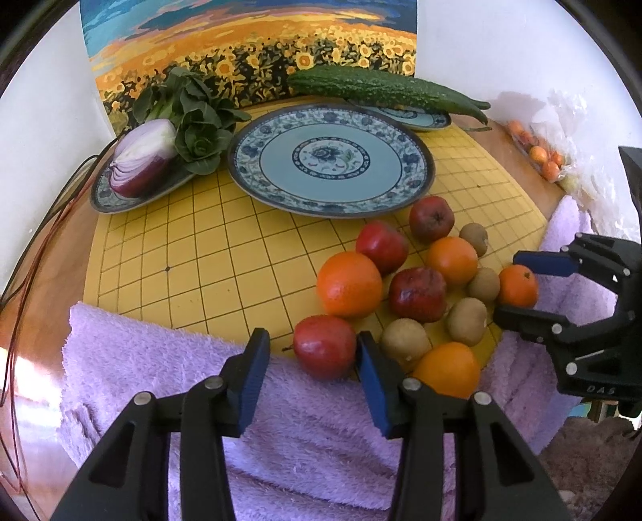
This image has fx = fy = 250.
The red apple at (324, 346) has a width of 0.027 m.
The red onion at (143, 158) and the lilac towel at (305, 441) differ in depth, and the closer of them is the lilac towel.
